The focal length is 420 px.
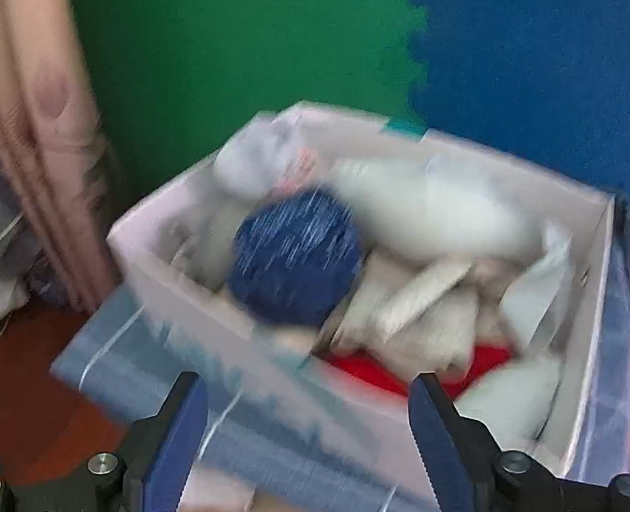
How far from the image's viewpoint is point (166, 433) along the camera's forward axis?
8.2cm

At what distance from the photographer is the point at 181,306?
249mm

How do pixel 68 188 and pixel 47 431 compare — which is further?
pixel 47 431

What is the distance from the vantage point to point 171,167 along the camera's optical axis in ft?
2.626

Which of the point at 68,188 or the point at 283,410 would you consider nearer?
the point at 283,410

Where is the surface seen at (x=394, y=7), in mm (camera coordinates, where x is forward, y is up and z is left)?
(403, 277, -88)

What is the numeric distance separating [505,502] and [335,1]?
502 mm

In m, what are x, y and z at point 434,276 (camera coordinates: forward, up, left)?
(0.262, -0.013, -0.077)

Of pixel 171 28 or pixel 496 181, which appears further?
pixel 171 28

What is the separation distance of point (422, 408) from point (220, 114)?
0.630m

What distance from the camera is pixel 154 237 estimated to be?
0.283 metres

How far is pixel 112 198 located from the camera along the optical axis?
2.148 feet

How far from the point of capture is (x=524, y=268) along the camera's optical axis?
0.264m

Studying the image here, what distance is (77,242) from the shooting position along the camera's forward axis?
23.52 inches

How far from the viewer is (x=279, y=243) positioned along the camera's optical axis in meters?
0.251

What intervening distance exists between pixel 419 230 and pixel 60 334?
1.073 meters

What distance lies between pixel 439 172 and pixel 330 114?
14.2 cm

